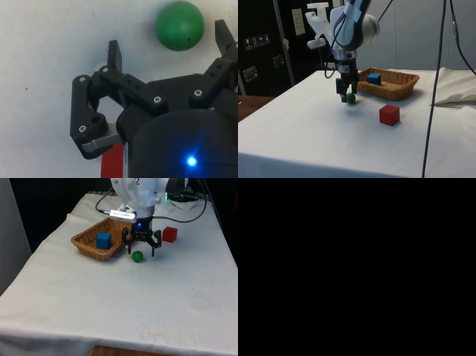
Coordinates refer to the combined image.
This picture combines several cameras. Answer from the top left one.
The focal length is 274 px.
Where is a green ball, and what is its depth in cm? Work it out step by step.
Pixel: (180, 25)
Edge pixels: (166, 5), (193, 46)
Apparent size = √((193 - 166)² + (46 - 5)²) = 49 px
Physical size ≈ 4.2 cm
Depth = focal length × physical size / apparent size = 274 × 4.2 / 49 = 23.5 cm
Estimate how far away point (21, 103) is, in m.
0.345
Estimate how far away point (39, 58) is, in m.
0.298
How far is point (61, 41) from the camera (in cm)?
28.3
